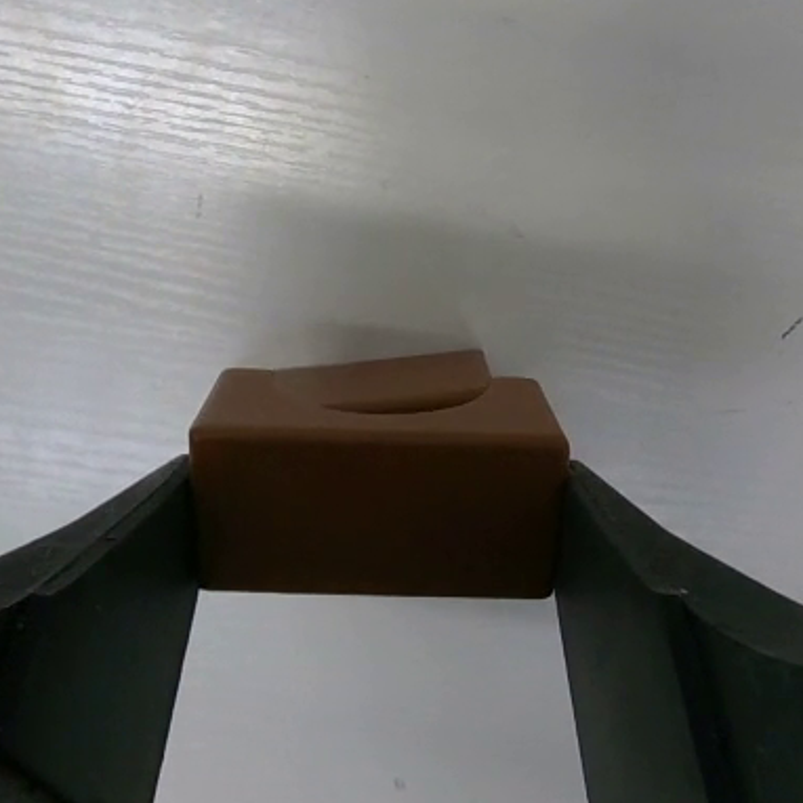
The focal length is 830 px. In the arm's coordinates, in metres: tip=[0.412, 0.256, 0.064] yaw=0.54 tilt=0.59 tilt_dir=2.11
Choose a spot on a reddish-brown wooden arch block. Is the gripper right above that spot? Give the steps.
Reddish-brown wooden arch block: pixel (402, 474)
Where the gripper would land: (377, 478)
Offset right in the image ≈ 0.005 m
Offset up in the image ≈ 0.009 m
Image right, in the arm's axes = (cos(yaw), sin(yaw)) = (cos(0.54), sin(0.54)) = (0.858, 0.514)
Image up, in the arm's axes = (-sin(yaw), cos(yaw)) = (-0.514, 0.858)
Move = offset right × image right + offset up × image up = 0.005 × (0.858, 0.514) + 0.009 × (-0.514, 0.858) = (0.000, 0.010) m
Goal = tip + move = (0.412, 0.256) + (0.000, 0.010) = (0.412, 0.266) m
Distance to move = √(0.000² + 0.010²) = 0.010 m
Lined up (within 0.02 m)? 0.010 < 0.02, so yes
